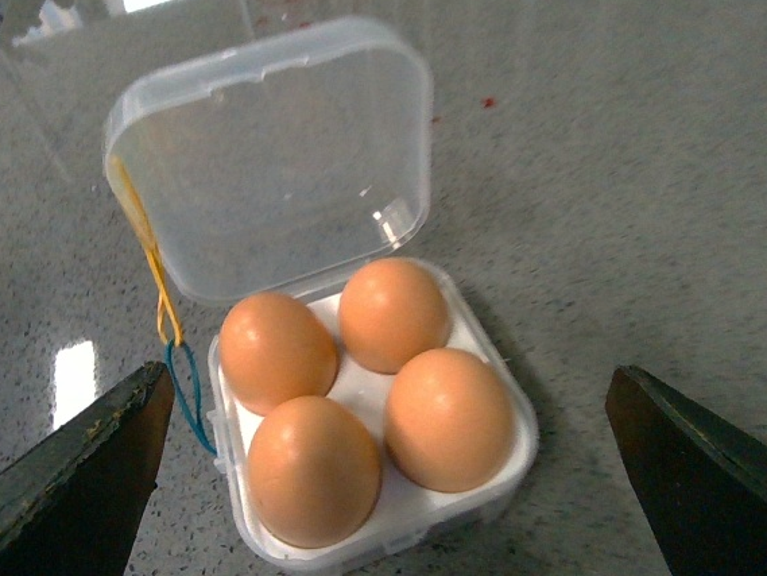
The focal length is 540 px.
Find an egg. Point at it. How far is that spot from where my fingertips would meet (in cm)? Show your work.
Where the fingertips would meet: at (380, 379), depth ~ 10.0 cm
Egg: at (449, 410), depth ~ 15.6 cm
Forward = object depth - fingertip depth = 15.6 - 10.0 = 5.6 cm
Right of the fingertips ~ 2.5 cm
Down from the fingertips ~ 2.2 cm
Total distance = sqrt(forward**2 + right**2 + down**2) = sqrt(5.6**2 + 2.5**2 + 2.2**2) = 6.5 cm
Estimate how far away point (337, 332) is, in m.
0.205
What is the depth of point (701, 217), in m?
0.264
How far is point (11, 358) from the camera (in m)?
0.268
